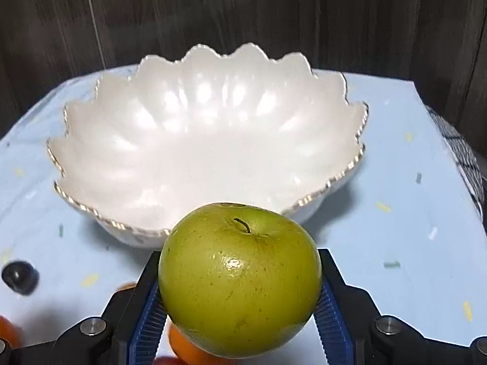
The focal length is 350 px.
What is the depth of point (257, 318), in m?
0.080
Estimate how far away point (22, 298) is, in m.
0.233
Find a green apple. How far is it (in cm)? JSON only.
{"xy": [238, 271], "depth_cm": 8.2}
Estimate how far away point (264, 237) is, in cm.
9.0
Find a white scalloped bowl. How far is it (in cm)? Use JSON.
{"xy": [169, 139], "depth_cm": 38.3}
